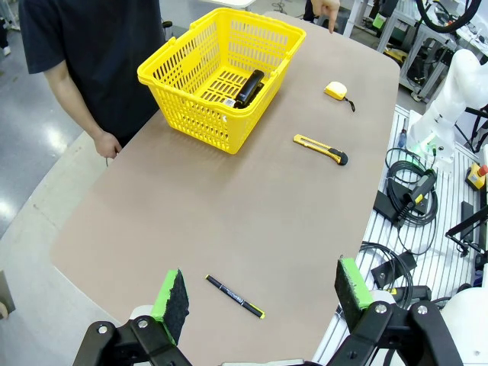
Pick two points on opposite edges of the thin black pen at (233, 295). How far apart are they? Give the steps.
Actual size ≈ 13.4 cm
Endpoints: (205, 276), (264, 317)
Size in pixels = √((264 − 205)² + (317 − 276)²) = 72 px
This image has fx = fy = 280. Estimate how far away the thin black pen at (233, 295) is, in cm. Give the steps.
Distance from the camera = focal length × actual size ÷ size in pixels = 280 × 13.4 ÷ 72 = 52.1 cm
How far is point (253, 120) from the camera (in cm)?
60.5
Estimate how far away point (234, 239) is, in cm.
54.8
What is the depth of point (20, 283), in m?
1.208
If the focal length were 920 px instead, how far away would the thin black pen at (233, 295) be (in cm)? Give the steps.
Distance from the camera = focal length × actual size ÷ size in pixels = 920 × 13.4 ÷ 72 = 171.2 cm
